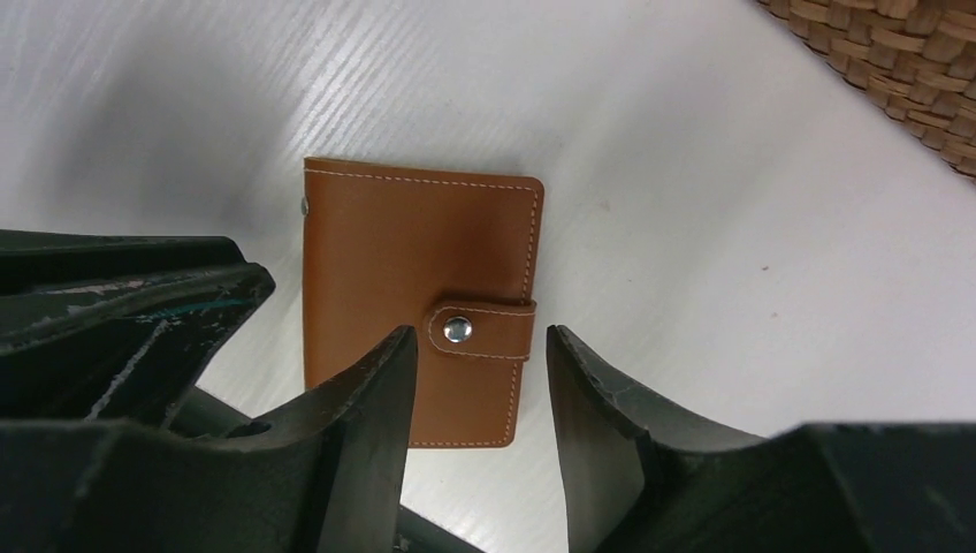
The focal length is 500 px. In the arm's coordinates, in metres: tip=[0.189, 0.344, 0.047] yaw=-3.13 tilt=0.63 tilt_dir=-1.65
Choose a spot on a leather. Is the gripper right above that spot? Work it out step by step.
Leather: pixel (421, 236)
Where the gripper would land: (476, 310)
Gap right in the image ≈ -0.019 m
Gap up in the image ≈ 0.025 m
Image right, in the arm's axes = (cos(yaw), sin(yaw)) = (cos(-3.13), sin(-3.13)) = (-1.000, -0.012)
Image up, in the arm's axes = (-sin(yaw), cos(yaw)) = (0.012, -1.000)
Move = gap right · image right + gap up · image up = -0.019 · (-1.000, -0.012) + 0.025 · (0.012, -1.000) = (0.019, -0.025) m
Target = tip + move = (0.189, 0.344) + (0.019, -0.025) = (0.208, 0.319) m
Distance to move = √(0.019² + (-0.025)²) = 0.031 m
Lined up (within 0.02 m)? 0.031 ≥ 0.02, so no
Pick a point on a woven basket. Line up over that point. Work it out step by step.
Woven basket: pixel (896, 43)
Where the gripper would land: (476, 310)
Gap right in the image ≈ 0.115 m
Gap up in the image ≈ 0.082 m
Image right, in the arm's axes = (cos(yaw), sin(yaw)) = (cos(-3.13), sin(-3.13)) = (-1.000, -0.012)
Image up, in the arm's axes = (-sin(yaw), cos(yaw)) = (0.012, -1.000)
Move = gap right · image right + gap up · image up = 0.115 · (-1.000, -0.012) + 0.082 · (0.012, -1.000) = (-0.114, -0.083) m
Target = tip + move = (0.189, 0.344) + (-0.114, -0.083) = (0.075, 0.261) m
Distance to move = √((-0.114)² + (-0.083)²) = 0.141 m
Lined up already (within 0.02 m)? 0.141 ≥ 0.02, so no
